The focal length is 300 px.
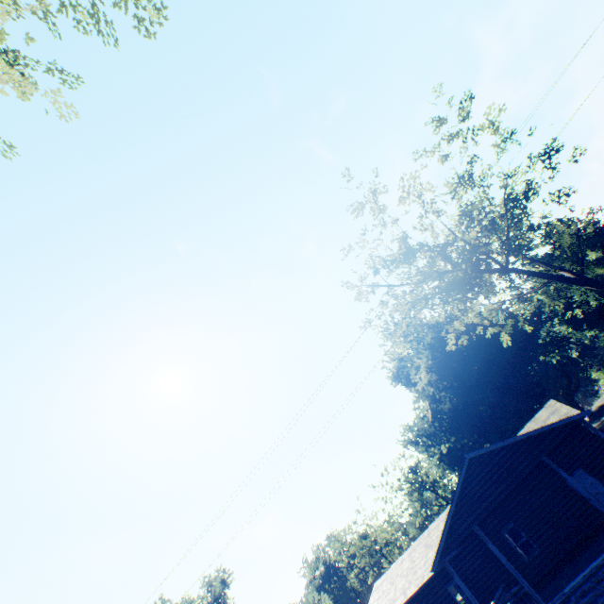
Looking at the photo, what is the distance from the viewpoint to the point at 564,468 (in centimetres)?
1769

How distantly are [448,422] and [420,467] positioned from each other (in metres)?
30.5

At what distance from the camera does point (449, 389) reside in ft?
124

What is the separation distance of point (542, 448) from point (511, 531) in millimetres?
16918

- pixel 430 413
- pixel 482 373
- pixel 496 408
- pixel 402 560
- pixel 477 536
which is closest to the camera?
pixel 477 536

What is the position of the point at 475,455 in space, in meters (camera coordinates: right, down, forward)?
(9.23, 8.17, 16.09)

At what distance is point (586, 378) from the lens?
71.9m

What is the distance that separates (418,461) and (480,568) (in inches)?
1890

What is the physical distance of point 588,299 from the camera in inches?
1725

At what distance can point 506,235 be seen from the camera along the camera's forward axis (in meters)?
16.8

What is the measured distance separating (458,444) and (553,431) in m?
26.1

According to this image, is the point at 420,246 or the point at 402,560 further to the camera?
the point at 402,560

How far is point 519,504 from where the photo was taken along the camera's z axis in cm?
1838

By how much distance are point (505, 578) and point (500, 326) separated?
3479 cm

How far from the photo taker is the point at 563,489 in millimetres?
17422

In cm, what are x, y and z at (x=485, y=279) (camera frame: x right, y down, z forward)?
(1358, -164, 2234)

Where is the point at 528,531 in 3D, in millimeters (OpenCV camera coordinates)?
(13285, 13507, 17750)

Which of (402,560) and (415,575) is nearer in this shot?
(415,575)

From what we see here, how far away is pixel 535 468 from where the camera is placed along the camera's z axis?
1814 centimetres

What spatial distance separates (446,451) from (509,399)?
492 inches

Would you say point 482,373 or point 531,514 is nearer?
point 531,514

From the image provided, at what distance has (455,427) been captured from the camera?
37750mm

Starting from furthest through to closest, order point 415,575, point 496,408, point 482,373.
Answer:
point 482,373, point 496,408, point 415,575
